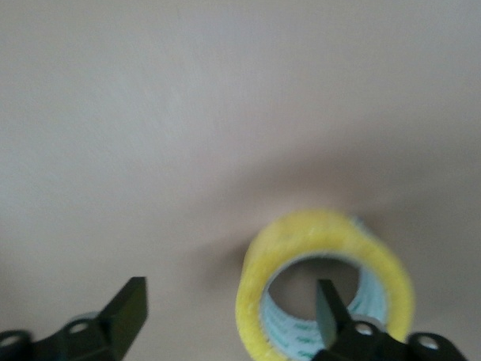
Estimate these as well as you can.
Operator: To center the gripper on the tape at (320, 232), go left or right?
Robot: Right
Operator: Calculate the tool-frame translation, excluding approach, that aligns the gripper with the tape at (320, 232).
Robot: Right: 4.7 cm; up: 2.9 cm
